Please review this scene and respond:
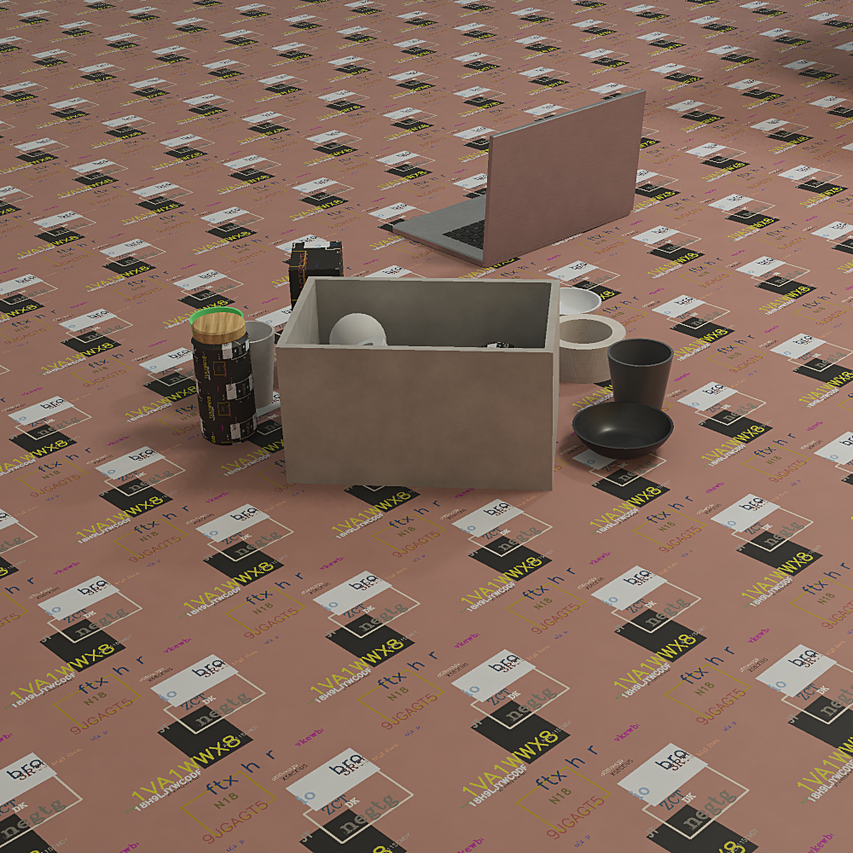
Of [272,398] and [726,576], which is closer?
[726,576]

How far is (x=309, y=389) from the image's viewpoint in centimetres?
167.0

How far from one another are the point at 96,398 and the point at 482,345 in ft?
1.654

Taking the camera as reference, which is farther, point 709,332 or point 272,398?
point 709,332

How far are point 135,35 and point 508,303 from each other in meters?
2.150

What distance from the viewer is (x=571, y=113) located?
2253 millimetres

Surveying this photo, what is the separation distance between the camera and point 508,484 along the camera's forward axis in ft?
5.571

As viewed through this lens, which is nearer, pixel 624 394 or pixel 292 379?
pixel 292 379

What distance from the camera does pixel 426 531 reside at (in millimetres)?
1629

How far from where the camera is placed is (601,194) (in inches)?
93.80

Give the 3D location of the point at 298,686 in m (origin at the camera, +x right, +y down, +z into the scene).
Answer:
(-0.118, 0.239, 1.400)

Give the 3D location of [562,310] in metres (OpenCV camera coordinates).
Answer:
(0.189, -0.162, 2.122)

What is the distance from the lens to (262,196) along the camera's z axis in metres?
2.592

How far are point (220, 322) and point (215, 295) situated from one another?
463 mm

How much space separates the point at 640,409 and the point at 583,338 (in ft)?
0.727

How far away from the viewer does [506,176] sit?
2.215m

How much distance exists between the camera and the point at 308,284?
180.3 cm
